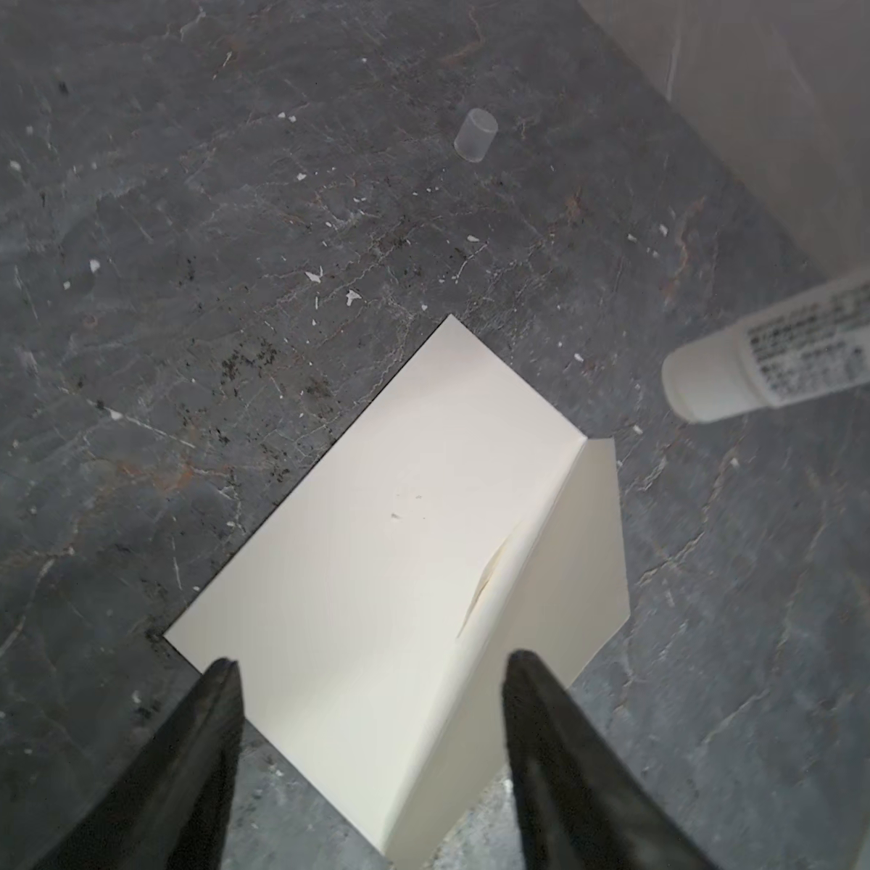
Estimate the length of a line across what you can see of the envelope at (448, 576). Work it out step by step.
True span ≈ 22.1 cm
Opposite edges: (286, 758), (580, 431)
Span in pixels = sqrt((580 - 286)^2 + (758 - 431)^2) = 440 px
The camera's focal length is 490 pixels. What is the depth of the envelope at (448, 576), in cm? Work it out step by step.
Depth = focal length * true span / span in pixels = 490 * 22.1 / 440 = 24.6 cm
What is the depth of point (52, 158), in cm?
25.9
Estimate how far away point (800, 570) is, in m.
0.30
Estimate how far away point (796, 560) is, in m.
0.31
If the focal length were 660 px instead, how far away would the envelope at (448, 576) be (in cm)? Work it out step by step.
Depth = focal length * true span / span in pixels = 660 * 22.1 / 440 = 33.2 cm
